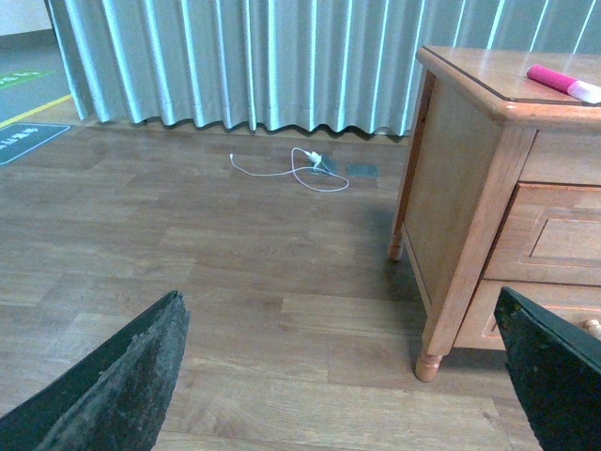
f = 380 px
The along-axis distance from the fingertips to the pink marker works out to 33.8 centimeters.
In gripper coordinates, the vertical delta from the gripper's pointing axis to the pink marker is 0.2 centimeters up.
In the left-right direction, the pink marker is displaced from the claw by 28.9 centimeters to the right.
